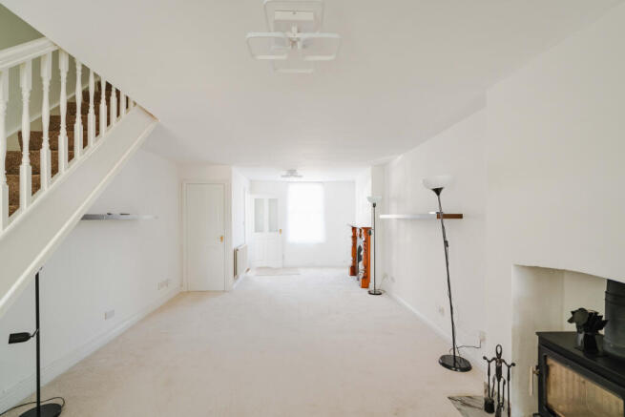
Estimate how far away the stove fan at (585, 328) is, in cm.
146.5
